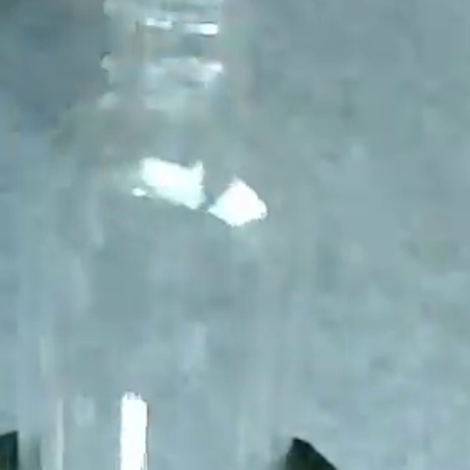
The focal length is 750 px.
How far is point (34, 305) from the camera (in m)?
0.19
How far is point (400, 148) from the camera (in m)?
0.19
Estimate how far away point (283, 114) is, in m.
0.19
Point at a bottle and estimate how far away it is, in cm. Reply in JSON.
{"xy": [159, 248], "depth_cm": 17.7}
